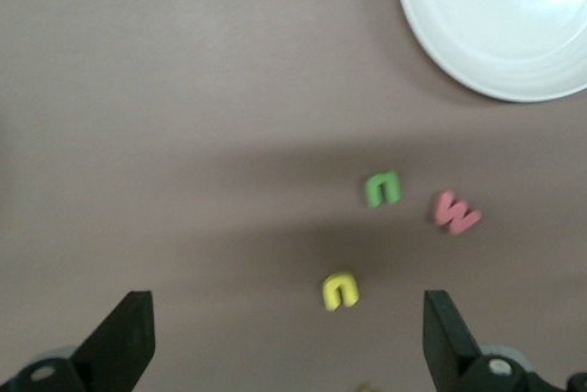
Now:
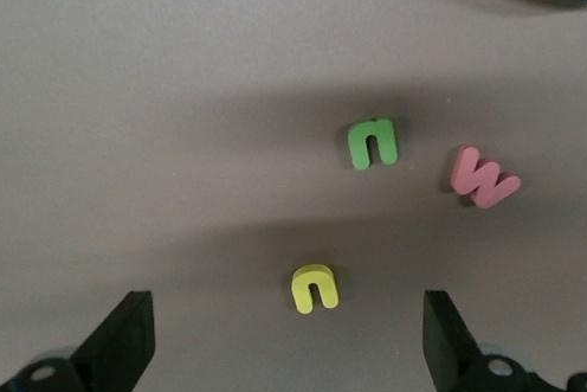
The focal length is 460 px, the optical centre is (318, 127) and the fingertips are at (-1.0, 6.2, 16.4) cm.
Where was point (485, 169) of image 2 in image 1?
[457, 207]
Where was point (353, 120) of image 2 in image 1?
[369, 172]
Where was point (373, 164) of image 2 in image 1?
[382, 202]
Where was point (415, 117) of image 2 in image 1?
[410, 171]
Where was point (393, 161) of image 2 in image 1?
[396, 201]
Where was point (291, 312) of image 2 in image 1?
[321, 309]
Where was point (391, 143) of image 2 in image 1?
[395, 189]
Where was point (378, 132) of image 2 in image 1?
[387, 181]
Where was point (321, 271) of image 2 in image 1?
[346, 277]
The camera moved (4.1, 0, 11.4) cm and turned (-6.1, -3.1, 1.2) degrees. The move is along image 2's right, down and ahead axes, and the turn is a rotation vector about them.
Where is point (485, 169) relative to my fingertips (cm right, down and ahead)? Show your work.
In image 1: (457, 207)
Lens distortion: small
With the camera's turn undone = (457, 207) rotated by (6.1, 3.1, -1.2) degrees = (484, 155)
Disparity in y = 155 − 169 = -14 px
Pixels from centre = 155 − 127 = 28 px
Depth = (focal length × move down − pixels from centre × move ahead) / disparity = (460 × 0 − 28 × 11.4) / (-14) = (0 − 319.2) / (-14) = -319.2 / (-14) = 22.8 cm
Right of the camera = (x − centre x) × depth / focal length = (485 − 318) × 22.8 / 460 = 8.3 cm
Down from the camera = (y − centre y) × depth / focal length = (169 − 127) × 22.8 / 460 = 2.1 cm
Offset = (right, down, depth) − fingertips = (8.3, 2.1, 22.8) − (-1.0, 6.2, 16.4) = (9.3, -4.1, 6.4) cm
Between the fingers? no
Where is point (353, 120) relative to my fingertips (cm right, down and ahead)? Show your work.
In image 1: (369, 172)
Lens distortion: small
With the camera's turn undone = (369, 172) rotated by (6.1, 3.1, -1.2) degrees = (395, 122)
Disparity in x = 395 − 353 = 42 px
Pixels from centre = 395 − 318 = 77 px
Depth = (focal length × move right − pixels from centre × move ahead) / disparity = (460 × 4.1 − 77 × 11.4) / 42 = (1886 − 877.8) / 42 = 1008.2 / 42 = 24.0 cm
Right of the camera = (x − centre x) × depth / focal length = (353 − 318) × 24.0 / 460 = 1.8 cm
Down from the camera = (y − centre y) × depth / focal length = (120 − 127) × 24.0 / 460 = -0.4 cm
Offset = (right, down, depth) − fingertips = (1.8, -0.4, 24.0) − (-1.0, 6.2, 16.4) = (2.8, -6.6, 7.6) cm
Between the fingers? no
